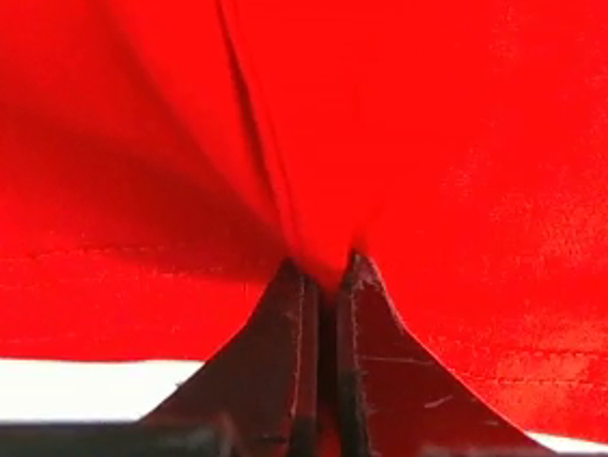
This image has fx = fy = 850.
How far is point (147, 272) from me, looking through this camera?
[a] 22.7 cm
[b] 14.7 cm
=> b
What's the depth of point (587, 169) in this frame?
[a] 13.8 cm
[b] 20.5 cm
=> a
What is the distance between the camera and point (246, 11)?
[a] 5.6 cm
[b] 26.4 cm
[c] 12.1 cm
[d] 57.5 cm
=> c
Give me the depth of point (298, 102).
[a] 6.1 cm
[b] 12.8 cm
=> b
